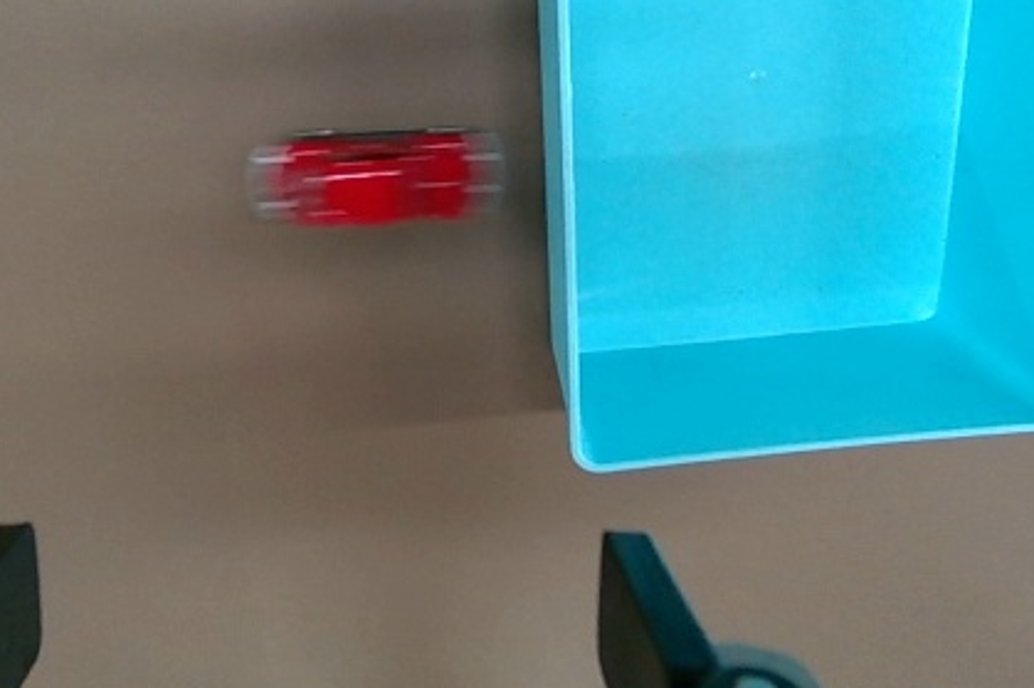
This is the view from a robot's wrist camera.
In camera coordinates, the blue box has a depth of 43.8 cm.
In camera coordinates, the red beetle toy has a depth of 46.8 cm.
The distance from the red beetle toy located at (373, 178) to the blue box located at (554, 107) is 9.4 cm.
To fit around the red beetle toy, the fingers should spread 4.8 cm.
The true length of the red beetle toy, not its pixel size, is 13.2 cm.
